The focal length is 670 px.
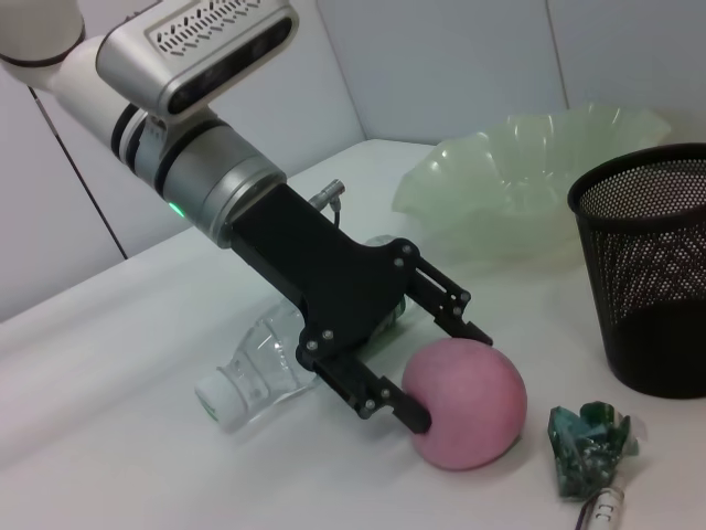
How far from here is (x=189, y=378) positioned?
1.738 ft

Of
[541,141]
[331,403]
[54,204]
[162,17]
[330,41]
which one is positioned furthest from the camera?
[330,41]

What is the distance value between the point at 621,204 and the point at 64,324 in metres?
0.593

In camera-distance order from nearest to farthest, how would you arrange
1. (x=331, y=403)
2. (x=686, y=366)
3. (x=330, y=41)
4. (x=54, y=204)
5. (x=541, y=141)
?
(x=686, y=366)
(x=331, y=403)
(x=541, y=141)
(x=54, y=204)
(x=330, y=41)

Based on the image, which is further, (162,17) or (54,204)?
(54,204)

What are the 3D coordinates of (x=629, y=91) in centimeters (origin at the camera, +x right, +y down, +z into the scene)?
(22.3, -14.6, 56.1)

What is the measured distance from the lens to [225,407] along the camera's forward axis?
16.56 inches

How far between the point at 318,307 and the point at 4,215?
630 millimetres

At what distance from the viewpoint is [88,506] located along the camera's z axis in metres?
0.427

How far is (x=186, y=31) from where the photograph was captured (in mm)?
295

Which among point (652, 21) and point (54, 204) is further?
point (54, 204)

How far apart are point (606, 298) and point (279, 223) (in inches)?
6.69

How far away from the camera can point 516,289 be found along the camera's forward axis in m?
0.481

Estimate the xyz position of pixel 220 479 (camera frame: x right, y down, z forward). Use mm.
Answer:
(-85, 129, 406)

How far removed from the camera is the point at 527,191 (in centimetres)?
60.8

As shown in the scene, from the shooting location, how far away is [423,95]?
820 mm

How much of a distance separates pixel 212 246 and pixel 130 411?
307 millimetres

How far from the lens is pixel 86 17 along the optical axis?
791 millimetres

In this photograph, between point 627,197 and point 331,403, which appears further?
point 331,403

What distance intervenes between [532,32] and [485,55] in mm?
75

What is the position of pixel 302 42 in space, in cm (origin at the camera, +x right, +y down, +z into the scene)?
(-7.9, -30.8, 92.3)

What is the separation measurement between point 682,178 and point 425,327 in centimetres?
19.7

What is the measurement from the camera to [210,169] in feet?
1.148
